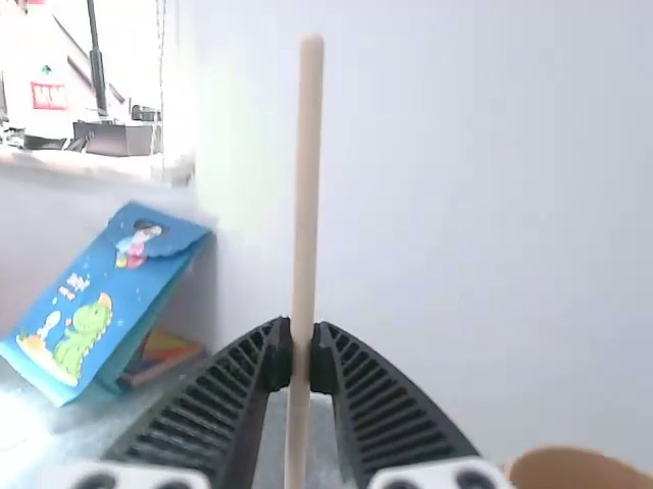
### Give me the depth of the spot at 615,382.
Depth: 0.413 metres.

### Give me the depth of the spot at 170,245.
Depth: 0.611 metres.

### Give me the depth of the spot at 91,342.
Depth: 0.557 metres.

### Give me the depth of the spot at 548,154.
Depth: 0.400 metres.

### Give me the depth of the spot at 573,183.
Depth: 0.395 metres.

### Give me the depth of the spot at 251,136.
Depth: 0.561 metres.

